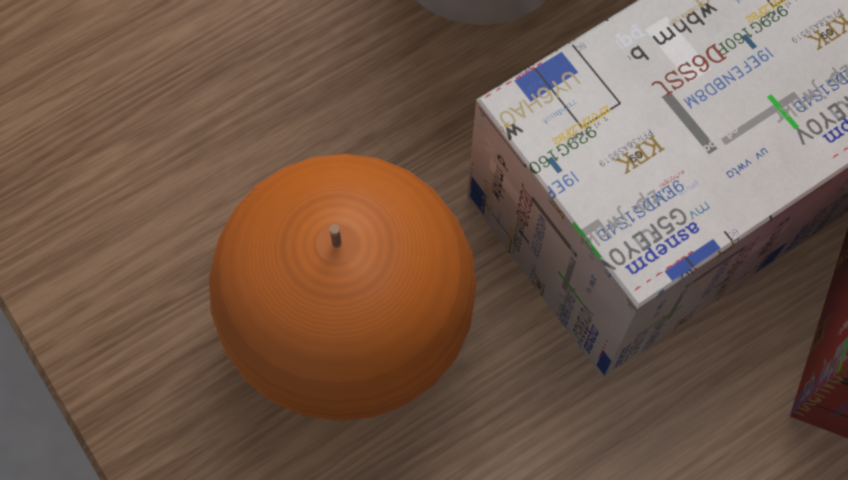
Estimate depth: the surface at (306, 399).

0.355 m.

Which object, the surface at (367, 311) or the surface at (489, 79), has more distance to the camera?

The surface at (489, 79).

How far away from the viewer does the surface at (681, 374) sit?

0.403 m.

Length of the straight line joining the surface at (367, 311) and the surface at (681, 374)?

0.112 m.

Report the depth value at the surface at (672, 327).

0.401 m.

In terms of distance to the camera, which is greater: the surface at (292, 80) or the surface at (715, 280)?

The surface at (292, 80).

